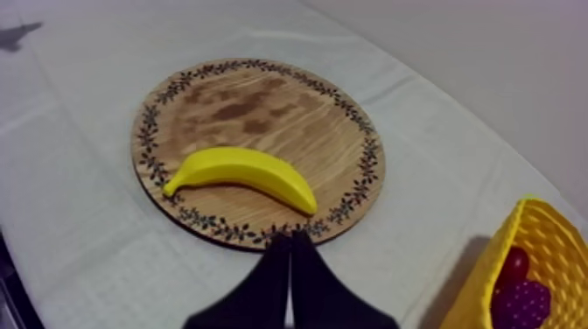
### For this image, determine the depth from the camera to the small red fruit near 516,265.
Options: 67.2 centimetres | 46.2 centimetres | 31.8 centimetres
31.8 centimetres

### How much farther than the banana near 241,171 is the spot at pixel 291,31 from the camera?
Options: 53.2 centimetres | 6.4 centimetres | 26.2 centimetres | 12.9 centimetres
26.2 centimetres

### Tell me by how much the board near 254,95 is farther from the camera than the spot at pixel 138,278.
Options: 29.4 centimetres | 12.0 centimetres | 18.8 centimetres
18.8 centimetres

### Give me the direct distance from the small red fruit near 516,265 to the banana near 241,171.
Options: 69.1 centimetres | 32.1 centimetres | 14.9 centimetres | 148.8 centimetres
32.1 centimetres

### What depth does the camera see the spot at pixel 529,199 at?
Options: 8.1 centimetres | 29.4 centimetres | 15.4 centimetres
29.4 centimetres

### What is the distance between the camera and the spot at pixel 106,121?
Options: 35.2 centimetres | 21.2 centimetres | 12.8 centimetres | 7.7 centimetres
35.2 centimetres

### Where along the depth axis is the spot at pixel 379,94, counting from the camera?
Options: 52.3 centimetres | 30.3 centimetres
52.3 centimetres

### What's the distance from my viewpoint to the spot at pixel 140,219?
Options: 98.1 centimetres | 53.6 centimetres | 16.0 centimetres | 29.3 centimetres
29.3 centimetres

